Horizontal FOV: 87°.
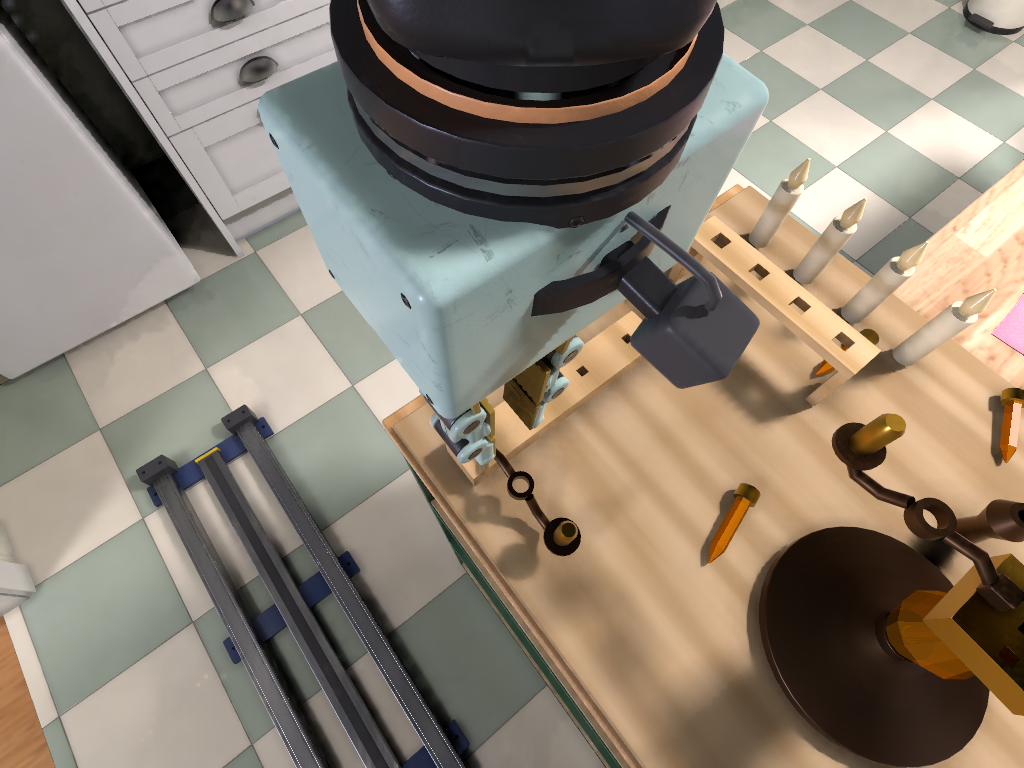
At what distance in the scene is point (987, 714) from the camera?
38.4 cm

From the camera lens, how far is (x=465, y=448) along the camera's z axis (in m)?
0.317

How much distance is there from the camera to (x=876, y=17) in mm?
2325

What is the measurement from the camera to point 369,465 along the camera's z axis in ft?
4.635

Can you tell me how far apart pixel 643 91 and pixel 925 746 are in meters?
0.467

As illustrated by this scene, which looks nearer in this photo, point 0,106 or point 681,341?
point 681,341

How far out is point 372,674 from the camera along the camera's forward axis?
3.937 feet

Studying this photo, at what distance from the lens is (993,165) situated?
1.935 m

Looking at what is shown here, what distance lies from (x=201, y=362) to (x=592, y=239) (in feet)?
5.483

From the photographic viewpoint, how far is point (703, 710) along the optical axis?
383mm

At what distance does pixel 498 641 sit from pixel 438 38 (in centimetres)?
131.1

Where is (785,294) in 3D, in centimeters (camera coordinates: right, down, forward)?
(23.7, -7.7, 46.5)

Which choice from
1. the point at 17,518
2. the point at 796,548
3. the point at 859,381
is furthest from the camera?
the point at 17,518

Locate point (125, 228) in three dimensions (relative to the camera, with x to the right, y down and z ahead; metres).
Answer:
(-0.976, -0.393, 1.356)

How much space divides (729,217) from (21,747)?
167.8 cm

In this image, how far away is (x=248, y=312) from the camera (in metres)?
1.618

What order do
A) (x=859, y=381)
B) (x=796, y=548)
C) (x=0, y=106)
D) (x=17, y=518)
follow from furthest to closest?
1. (x=17, y=518)
2. (x=0, y=106)
3. (x=859, y=381)
4. (x=796, y=548)

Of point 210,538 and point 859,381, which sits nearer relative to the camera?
point 859,381

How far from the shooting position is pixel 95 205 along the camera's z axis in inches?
50.09

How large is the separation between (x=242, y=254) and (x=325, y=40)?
68.3 cm

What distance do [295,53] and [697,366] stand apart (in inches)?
63.21

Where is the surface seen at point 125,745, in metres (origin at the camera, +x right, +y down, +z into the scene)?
(-0.818, 0.765, 1.136)

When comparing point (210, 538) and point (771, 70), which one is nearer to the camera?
point (210, 538)
